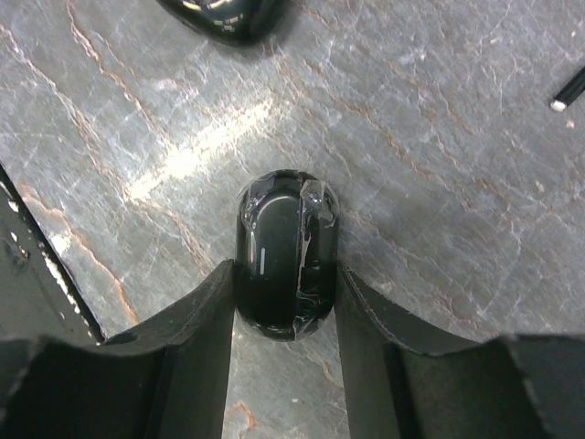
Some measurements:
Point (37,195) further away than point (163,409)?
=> Yes
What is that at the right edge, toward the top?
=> The end of a thin black stick-like object with a pale tip
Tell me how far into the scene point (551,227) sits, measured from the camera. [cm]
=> Point (551,227) lies at roughly 14.4 centimeters from the camera.
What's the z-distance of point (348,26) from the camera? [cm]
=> The estimated depth of point (348,26) from the camera is 14.2 centimeters.
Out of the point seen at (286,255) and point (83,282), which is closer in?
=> Of the point seen at (286,255) and point (83,282), the lower depth value goes to the point seen at (286,255).
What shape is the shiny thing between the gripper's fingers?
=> A rounded oblong, like a capsule
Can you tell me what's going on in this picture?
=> Two dark gripper fingers are closed around or poised at a glossy black rounded object on a grey, marble-patterned surface, with parts of other black items at the edges.
